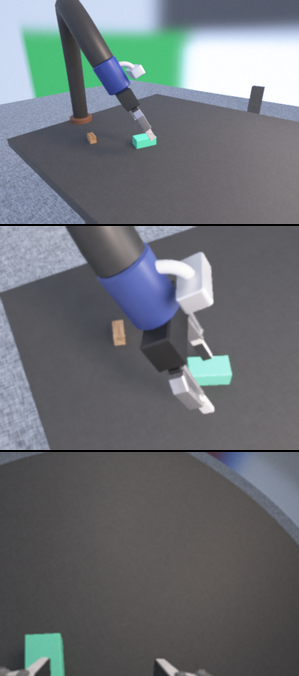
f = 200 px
Looking at this photo, what's the depth of the surface at <106, 565>?
0.284 m
Compared with the block near <53, 651>, is the surface at <78, 496> farther from the camera?
yep
distance from camera to the surface at <269, 520>?
0.585 m
